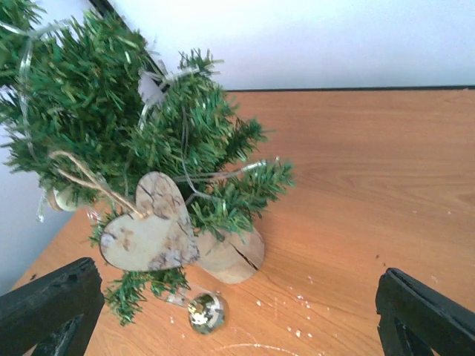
[request] Vertically in the frame, which direction is the brown wooden ornament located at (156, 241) from the small gold bell: down or up?
[reply] Up
[request] Quick one: the small gold bell narrower than 20 millimetres? Answer yes or no.
[reply] No
